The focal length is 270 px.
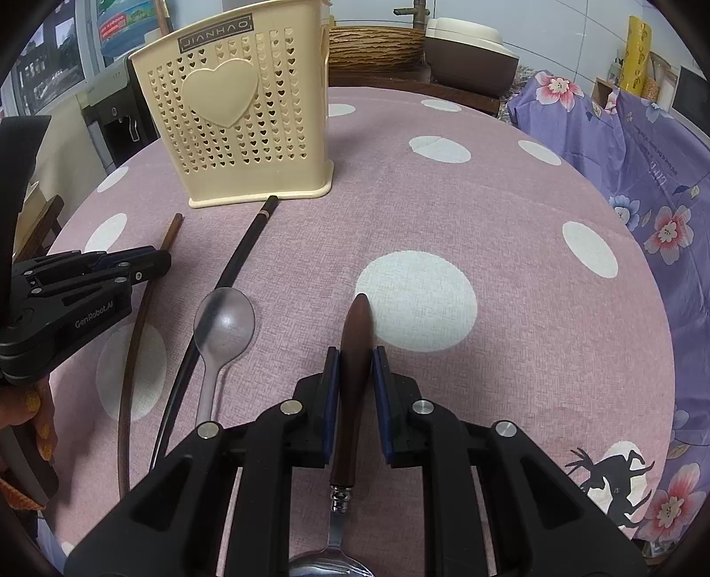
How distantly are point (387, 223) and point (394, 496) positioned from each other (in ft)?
0.555

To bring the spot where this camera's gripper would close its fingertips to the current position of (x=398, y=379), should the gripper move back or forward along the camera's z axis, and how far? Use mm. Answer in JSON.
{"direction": "back", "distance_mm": 29}

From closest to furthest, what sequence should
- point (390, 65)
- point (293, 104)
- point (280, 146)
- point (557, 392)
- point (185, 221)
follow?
point (557, 392)
point (293, 104)
point (280, 146)
point (185, 221)
point (390, 65)

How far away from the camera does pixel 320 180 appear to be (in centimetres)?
20.4

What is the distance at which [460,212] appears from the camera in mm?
200

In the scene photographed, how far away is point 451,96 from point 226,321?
68.3 centimetres

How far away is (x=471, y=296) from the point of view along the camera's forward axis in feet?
0.504

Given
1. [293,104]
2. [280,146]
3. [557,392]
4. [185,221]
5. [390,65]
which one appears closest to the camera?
[557,392]

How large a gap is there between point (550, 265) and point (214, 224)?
0.267m

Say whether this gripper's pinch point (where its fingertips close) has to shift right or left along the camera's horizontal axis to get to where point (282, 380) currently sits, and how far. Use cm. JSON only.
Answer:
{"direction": "left", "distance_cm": 3.7}

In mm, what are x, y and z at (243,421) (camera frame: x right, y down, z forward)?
(-54, 65, 112)

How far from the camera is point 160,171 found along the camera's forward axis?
0.272 meters

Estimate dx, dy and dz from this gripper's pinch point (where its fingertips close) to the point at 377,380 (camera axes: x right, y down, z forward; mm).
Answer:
(7, 0, -29)

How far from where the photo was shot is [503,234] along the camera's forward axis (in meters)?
0.186

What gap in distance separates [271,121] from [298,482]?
21.1cm

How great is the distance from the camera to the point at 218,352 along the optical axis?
127 mm

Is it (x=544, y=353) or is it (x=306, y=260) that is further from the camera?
(x=306, y=260)

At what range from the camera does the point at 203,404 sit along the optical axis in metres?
0.114

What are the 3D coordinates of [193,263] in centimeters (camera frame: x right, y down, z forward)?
(-11.8, -1.7, 17.2)

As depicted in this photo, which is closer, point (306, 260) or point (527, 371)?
point (527, 371)

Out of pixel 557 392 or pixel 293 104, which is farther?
pixel 293 104

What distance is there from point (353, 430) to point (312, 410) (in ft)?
0.120

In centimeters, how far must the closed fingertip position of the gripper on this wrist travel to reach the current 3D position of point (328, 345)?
1.8

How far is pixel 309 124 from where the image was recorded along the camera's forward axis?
0.525 feet

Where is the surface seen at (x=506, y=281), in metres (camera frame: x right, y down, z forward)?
(0.099, -0.003, 0.160)

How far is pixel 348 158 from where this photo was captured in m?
0.250

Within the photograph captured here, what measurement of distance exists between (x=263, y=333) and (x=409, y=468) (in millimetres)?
101
